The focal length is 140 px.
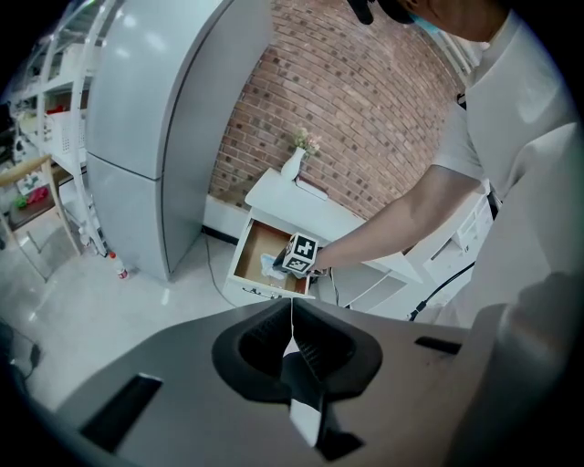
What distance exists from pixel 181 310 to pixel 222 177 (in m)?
1.00

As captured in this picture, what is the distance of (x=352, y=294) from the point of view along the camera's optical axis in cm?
101.5

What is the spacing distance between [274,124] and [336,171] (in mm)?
586

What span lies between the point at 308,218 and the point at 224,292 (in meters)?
0.76

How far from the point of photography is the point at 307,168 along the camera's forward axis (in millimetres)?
1013

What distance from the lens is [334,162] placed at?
3.265 feet

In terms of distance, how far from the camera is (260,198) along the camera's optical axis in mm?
481

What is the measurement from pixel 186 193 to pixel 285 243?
2.059 feet

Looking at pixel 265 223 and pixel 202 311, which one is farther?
pixel 202 311

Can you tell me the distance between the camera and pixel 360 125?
32.37 inches

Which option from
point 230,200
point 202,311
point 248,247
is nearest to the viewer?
point 248,247

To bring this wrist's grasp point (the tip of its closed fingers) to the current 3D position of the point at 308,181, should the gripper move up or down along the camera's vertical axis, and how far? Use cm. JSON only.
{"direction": "up", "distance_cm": 41.3}

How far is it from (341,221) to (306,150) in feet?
1.73

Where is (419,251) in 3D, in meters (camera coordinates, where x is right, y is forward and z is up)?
(1.621, 1.411, -0.257)

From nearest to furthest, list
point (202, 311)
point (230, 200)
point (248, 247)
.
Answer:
point (248, 247) < point (202, 311) < point (230, 200)

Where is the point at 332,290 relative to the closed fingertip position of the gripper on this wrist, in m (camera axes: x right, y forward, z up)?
(0.367, 1.135, -0.518)

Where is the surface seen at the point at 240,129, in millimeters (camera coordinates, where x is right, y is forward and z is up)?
(-375, 809, 718)

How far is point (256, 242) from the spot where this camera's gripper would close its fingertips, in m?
0.57

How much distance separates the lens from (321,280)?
1464 mm

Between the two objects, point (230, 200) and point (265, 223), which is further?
point (230, 200)

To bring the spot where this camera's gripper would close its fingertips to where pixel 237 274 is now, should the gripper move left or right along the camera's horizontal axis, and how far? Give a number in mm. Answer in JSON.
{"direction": "left", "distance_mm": 243}

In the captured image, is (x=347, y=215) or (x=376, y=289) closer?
(x=347, y=215)

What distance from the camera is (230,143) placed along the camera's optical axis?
0.85 meters

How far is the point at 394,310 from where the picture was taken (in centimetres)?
138.1

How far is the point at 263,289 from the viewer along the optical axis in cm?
45.2

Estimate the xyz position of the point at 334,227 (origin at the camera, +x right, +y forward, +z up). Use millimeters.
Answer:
(203, 670, 20)

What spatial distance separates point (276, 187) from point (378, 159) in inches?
36.43
